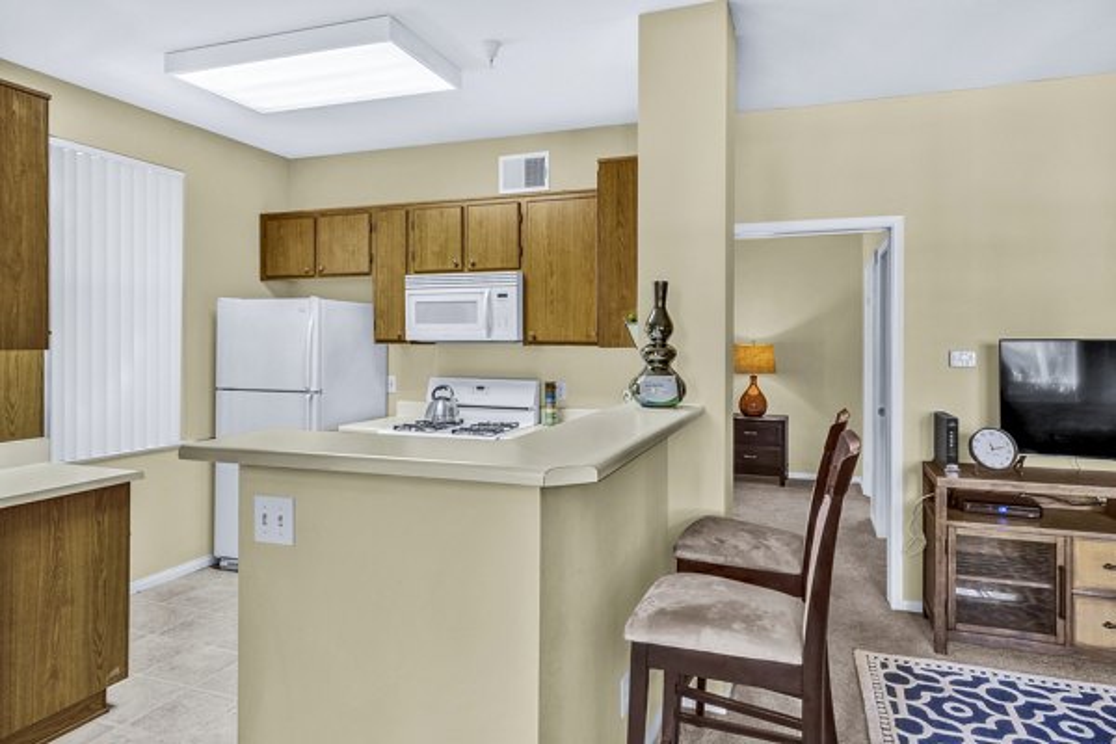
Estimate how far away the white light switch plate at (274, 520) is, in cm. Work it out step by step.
Edges: (275, 495), (275, 544)
Physical size ≈ 11.7 cm
Size in the image = 544 − 495 = 49 px
Focal length ≈ 700 px
Depth = focal length × physical size ÷ size in the image = 700 × 11.7 ÷ 49 = 167.1 cm
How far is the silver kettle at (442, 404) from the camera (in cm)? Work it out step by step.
Edges: (442, 383), (442, 424)
Physical size ≈ 25.2 cm
Size in the image = 424 − 383 = 41 px
Depth = focal length × physical size ÷ size in the image = 700 × 25.2 ÷ 41 = 430.2 cm
